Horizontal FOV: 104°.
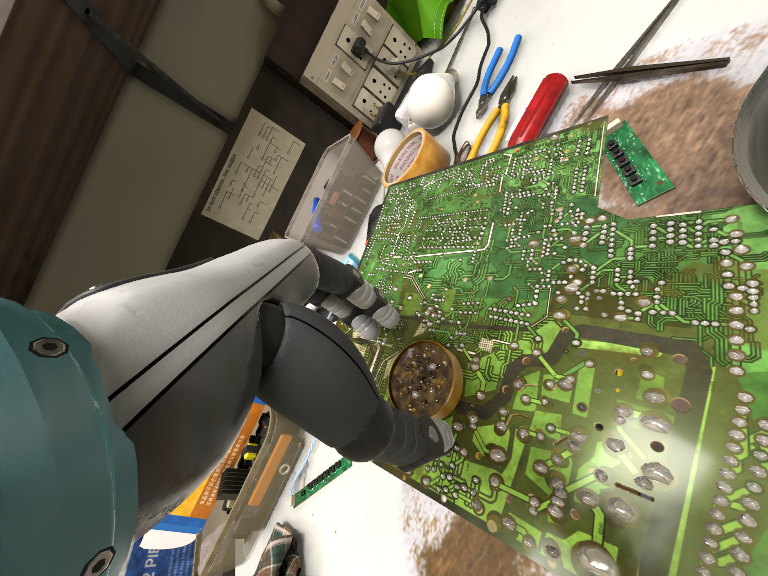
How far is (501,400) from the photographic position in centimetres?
15.8

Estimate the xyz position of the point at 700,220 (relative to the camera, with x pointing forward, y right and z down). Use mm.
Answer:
(137, 144, -31)

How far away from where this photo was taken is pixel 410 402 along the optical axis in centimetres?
18.2

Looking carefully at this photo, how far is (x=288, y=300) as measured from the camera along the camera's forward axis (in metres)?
0.100

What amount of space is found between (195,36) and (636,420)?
0.806m

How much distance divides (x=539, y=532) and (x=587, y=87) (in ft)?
1.087

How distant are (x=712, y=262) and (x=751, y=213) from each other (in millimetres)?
26

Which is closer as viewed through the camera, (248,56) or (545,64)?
(545,64)

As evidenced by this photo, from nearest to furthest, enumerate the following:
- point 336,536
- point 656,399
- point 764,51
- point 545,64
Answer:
1. point 656,399
2. point 764,51
3. point 336,536
4. point 545,64

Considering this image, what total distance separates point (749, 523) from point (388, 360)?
16.9 centimetres

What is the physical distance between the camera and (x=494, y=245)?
20.5cm

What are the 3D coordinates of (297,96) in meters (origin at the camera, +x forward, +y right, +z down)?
(0.639, -0.183, -0.406)

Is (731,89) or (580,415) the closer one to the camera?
(580,415)

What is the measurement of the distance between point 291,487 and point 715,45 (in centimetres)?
56.6

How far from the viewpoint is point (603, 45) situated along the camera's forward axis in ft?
0.882

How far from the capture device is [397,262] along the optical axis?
0.861 ft

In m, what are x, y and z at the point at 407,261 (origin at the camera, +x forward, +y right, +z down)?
(0.255, 0.020, -0.022)

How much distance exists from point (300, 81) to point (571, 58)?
1.604 ft

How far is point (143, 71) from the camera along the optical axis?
1.745 feet

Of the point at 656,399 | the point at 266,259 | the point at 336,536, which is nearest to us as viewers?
the point at 266,259

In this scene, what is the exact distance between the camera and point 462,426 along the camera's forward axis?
16.5 centimetres

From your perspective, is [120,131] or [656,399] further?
[120,131]

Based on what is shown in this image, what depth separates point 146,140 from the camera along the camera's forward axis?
563mm
